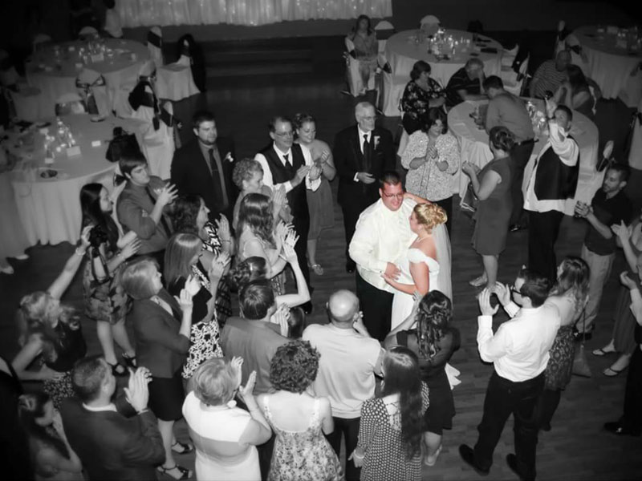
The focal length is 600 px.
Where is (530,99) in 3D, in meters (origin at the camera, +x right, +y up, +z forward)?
(2.36, 1.60, 6.79)

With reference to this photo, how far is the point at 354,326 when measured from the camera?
3.50 meters

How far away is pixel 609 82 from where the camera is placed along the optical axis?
29.0ft

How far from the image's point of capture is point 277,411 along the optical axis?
2.67 metres

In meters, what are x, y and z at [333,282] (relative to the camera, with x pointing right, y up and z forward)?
(0.11, -0.37, 5.34)

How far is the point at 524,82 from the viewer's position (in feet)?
29.2

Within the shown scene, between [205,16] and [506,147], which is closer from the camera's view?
[506,147]

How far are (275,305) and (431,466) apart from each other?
58.8 inches

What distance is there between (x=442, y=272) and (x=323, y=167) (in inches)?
56.5

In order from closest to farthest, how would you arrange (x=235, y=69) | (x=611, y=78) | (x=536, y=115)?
(x=536, y=115)
(x=611, y=78)
(x=235, y=69)

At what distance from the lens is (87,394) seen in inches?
102

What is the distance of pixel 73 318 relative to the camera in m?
3.45

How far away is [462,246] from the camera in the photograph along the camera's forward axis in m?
5.87

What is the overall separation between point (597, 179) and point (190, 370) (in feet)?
15.2

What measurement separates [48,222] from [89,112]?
1.76 m

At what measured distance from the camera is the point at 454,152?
4.81 m

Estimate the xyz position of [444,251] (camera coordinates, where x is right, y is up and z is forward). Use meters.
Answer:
(0.80, -0.07, 3.93)

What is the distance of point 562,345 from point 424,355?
88 centimetres

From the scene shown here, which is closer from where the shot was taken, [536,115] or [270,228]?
[270,228]

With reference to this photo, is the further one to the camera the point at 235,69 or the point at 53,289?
the point at 235,69

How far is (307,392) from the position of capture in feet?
9.03

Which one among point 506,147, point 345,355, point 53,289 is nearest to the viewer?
point 345,355

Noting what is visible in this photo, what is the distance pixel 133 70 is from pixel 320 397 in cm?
623
